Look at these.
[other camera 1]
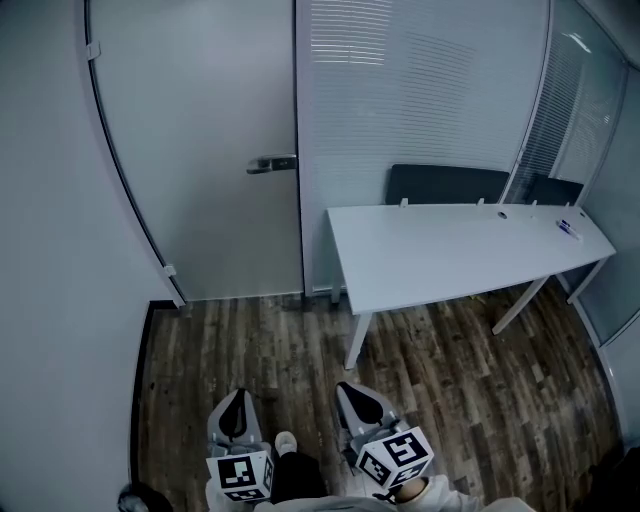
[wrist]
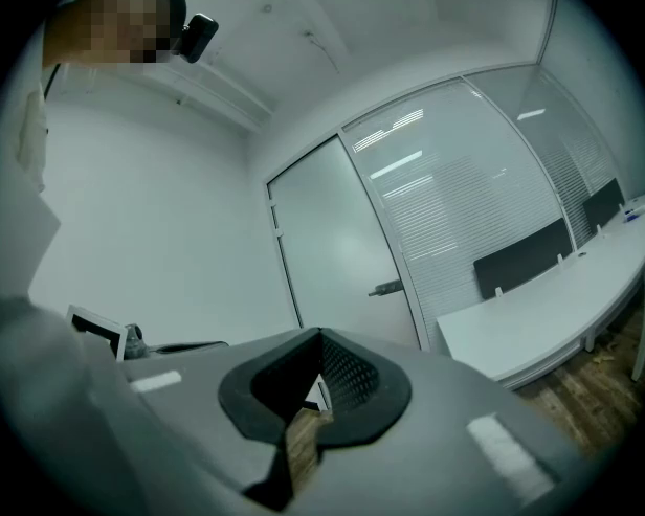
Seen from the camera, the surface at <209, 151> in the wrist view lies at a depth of 1270 millimeters.
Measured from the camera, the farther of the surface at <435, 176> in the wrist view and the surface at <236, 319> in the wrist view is the surface at <236, 319> in the wrist view.
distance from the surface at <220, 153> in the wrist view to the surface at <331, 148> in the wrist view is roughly 1263 millimeters
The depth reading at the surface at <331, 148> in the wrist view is 1149 millimeters.
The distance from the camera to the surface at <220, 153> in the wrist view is 1373 millimeters.
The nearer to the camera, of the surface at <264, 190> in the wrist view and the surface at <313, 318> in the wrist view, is the surface at <313, 318> in the wrist view.
